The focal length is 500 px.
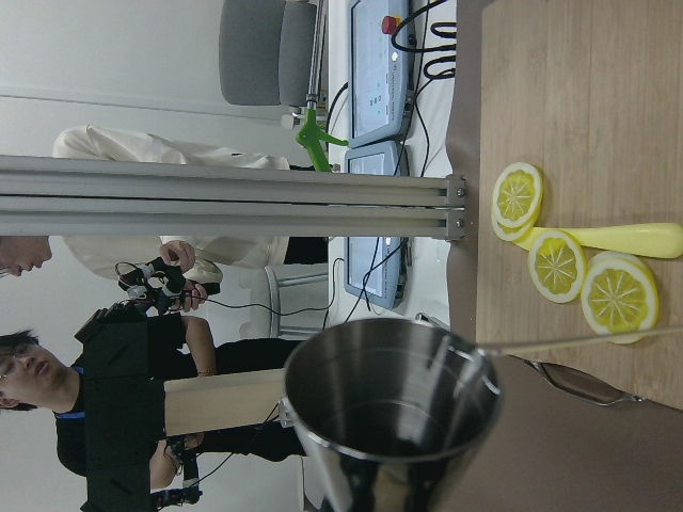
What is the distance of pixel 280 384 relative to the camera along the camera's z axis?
1.115m

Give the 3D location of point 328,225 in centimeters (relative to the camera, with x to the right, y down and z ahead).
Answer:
(-1.3, -3.2, 47.8)

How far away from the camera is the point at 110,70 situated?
214.7cm

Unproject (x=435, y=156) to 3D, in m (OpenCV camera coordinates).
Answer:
(0.147, -0.161, 0.776)

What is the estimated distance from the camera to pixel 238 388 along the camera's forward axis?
108.5 cm

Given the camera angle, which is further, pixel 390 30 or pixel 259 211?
pixel 390 30

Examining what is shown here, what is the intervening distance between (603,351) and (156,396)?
0.910 metres

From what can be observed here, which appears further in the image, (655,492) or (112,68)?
(112,68)

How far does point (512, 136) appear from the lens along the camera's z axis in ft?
1.455

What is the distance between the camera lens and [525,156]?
0.430 m

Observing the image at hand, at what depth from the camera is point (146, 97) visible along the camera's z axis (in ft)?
7.277

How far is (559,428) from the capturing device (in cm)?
42.1

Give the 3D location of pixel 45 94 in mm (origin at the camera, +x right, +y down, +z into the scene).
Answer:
(-1236, -687, 2059)

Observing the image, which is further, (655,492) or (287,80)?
(287,80)

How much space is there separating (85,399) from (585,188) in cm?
97.5

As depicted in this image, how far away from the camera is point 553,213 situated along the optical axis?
0.401m

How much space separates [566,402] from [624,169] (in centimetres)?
19.6

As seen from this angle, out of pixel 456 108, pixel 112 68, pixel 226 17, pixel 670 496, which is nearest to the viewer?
pixel 670 496

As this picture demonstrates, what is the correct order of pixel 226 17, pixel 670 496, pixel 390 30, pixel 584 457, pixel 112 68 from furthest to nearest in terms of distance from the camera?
pixel 112 68, pixel 226 17, pixel 390 30, pixel 584 457, pixel 670 496

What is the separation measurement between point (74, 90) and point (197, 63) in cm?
54.2

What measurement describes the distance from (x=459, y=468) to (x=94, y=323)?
99.6 centimetres

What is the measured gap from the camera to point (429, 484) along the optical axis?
0.155 m

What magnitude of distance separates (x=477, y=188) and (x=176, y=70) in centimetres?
211.5
